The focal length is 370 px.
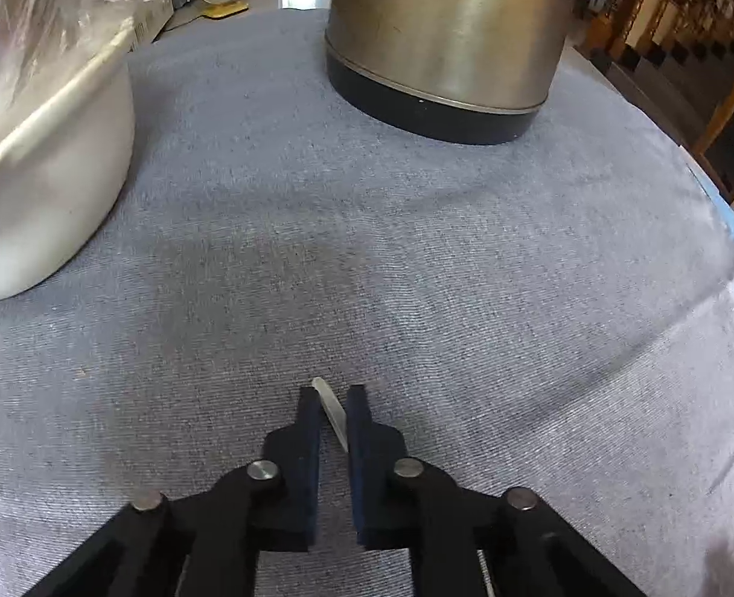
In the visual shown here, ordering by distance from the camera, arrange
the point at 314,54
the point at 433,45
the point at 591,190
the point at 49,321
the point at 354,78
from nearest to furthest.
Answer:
the point at 49,321, the point at 433,45, the point at 354,78, the point at 591,190, the point at 314,54

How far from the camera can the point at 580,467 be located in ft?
0.428

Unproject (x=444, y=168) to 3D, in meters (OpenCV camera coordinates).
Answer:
(0.045, -0.073, 0.197)

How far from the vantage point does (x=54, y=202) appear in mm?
109

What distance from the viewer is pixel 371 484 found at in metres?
0.081

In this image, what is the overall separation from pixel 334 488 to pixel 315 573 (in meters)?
0.033

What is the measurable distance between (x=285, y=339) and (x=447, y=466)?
7.9 centimetres

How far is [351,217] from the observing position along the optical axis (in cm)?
17.2

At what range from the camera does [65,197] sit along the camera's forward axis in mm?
114

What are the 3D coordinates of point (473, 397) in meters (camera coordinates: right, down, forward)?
(0.043, 0.039, 0.140)

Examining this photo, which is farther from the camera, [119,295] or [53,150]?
[119,295]

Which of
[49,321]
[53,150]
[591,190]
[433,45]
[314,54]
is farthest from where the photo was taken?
[314,54]

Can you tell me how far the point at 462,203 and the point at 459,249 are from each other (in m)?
0.031

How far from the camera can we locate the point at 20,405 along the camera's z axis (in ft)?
0.351

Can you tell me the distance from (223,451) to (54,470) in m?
0.080

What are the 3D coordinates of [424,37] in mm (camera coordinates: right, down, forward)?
(32, -130, 151)

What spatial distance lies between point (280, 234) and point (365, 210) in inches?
1.67

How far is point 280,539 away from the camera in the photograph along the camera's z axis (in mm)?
66

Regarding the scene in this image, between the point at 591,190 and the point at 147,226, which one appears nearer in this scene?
the point at 147,226

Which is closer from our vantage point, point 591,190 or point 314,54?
point 591,190

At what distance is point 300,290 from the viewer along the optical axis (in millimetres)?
152

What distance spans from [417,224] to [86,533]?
20.3cm

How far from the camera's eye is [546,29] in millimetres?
152
